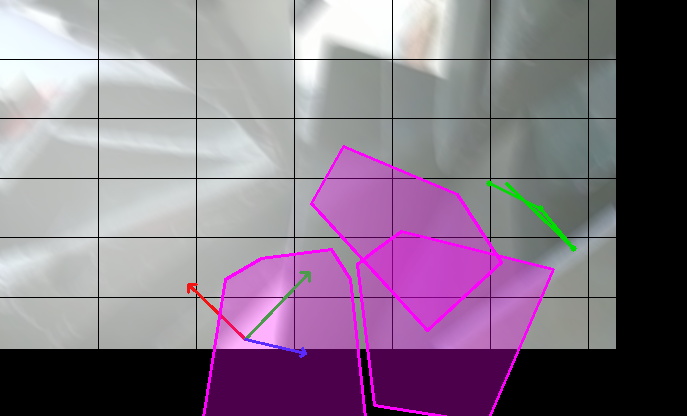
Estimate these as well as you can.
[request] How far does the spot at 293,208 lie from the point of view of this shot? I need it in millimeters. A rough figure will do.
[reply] 160 millimetres.
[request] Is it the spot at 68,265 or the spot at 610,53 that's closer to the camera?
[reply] The spot at 610,53.
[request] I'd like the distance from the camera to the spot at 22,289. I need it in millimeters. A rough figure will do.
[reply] 133 millimetres.
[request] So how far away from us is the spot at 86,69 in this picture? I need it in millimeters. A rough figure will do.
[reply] 931 millimetres.
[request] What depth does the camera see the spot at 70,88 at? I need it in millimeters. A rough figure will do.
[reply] 183 millimetres.
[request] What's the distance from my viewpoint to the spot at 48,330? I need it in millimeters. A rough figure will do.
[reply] 136 millimetres.
